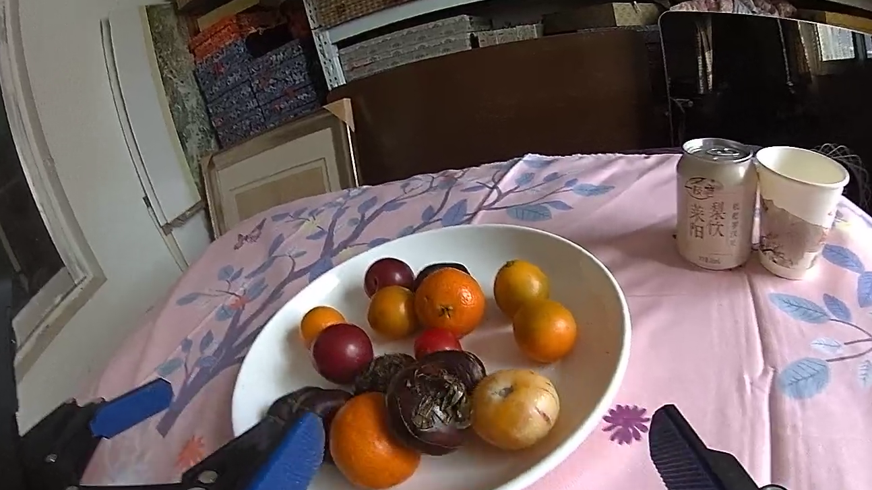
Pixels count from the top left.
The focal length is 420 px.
1. To carry something from the paper cup over to the small tomato @ column 437, row 340, which direction in the camera image does the arm travel, left or right?
left
2. Suppose the image is cut in two down the middle and only the left piece is saved. Is the part of the white plate @ column 594, row 267 in the saved piece?
no
3. From the camera's view, does putting your hand on the left side of the paper cup and pushing move the paper cup toward the small tomato @ column 437, row 340?
no
